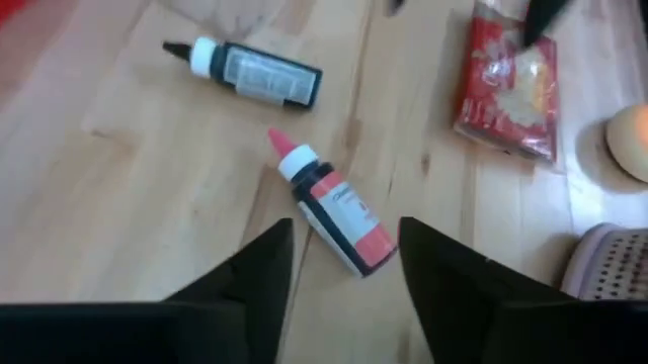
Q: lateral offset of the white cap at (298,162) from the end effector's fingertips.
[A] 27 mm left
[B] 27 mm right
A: A
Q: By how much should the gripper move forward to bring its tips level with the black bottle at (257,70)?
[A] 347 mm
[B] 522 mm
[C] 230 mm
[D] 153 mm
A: D
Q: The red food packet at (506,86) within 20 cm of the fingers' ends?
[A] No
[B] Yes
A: A
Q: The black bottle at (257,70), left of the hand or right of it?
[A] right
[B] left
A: B
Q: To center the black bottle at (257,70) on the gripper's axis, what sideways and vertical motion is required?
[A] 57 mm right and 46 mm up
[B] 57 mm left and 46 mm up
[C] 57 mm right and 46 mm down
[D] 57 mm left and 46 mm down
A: B
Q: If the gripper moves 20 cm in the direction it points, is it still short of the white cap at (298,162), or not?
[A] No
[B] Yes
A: A
